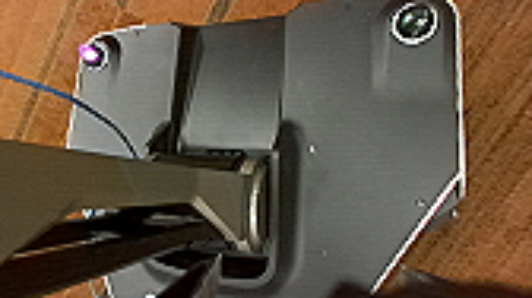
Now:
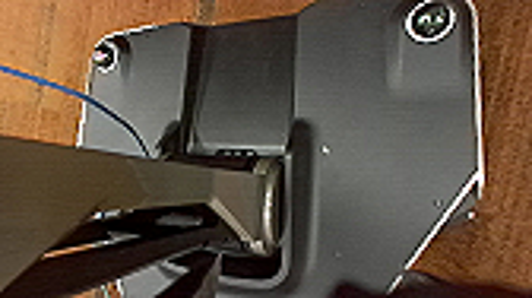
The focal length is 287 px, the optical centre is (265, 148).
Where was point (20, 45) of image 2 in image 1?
out of view
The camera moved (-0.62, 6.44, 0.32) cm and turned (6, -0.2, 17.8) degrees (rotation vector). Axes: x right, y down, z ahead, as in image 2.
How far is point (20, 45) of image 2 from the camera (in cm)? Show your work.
Match in image 1: out of view, so can't triangulate
Depth by eye ~ 101.4 cm
